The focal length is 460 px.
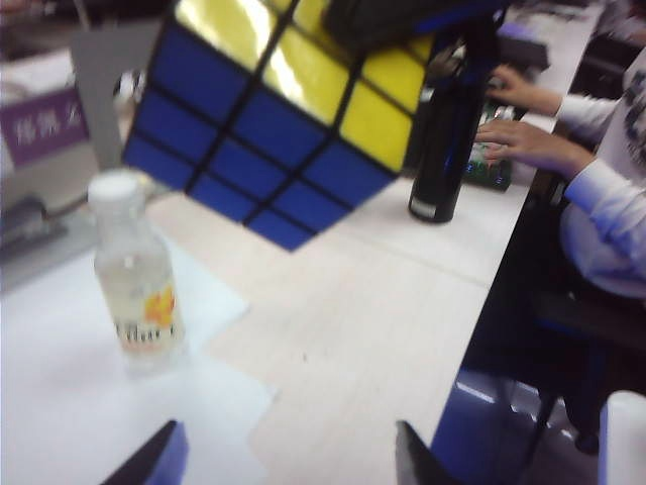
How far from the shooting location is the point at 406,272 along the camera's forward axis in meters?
0.631

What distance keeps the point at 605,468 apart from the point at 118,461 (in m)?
0.450

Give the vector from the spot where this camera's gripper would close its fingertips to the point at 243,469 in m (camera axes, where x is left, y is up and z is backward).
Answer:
(0.068, -0.161, -0.311)

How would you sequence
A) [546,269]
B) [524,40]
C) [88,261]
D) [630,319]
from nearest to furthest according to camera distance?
1. [88,261]
2. [630,319]
3. [546,269]
4. [524,40]

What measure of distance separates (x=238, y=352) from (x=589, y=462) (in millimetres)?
1167

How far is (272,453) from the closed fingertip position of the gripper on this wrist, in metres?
0.362

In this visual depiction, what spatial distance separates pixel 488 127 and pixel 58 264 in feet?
2.234

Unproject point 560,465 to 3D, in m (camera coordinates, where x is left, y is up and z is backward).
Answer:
(-0.604, -0.584, -1.213)

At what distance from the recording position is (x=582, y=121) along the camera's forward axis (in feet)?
3.392

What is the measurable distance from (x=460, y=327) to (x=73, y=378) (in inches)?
16.89

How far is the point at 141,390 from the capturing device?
0.461 metres

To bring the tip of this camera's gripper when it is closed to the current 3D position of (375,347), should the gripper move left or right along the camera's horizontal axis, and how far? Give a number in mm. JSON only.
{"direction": "right", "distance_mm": 60}

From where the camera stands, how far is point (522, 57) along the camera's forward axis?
1.343 m

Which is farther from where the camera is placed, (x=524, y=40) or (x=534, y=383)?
(x=524, y=40)

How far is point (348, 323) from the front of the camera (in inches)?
21.60

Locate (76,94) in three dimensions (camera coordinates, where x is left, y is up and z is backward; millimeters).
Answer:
(348, 203, -628)

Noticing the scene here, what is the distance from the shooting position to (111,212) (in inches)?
14.62

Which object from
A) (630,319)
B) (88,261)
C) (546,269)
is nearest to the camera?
(88,261)

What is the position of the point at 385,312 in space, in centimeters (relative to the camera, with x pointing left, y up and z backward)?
(-6.6, -8.6, -56.8)

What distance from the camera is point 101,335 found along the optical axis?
1.674 feet

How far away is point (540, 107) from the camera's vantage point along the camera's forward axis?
3.553 feet

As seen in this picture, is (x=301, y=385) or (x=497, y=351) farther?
(x=497, y=351)

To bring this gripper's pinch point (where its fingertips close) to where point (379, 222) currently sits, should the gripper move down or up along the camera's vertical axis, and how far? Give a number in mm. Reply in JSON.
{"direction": "up", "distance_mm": 71}

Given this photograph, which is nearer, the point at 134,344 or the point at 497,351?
the point at 134,344

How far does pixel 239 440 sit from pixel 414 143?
2.182 feet

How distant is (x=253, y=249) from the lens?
64.7cm

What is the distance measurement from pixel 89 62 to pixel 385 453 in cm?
60.4
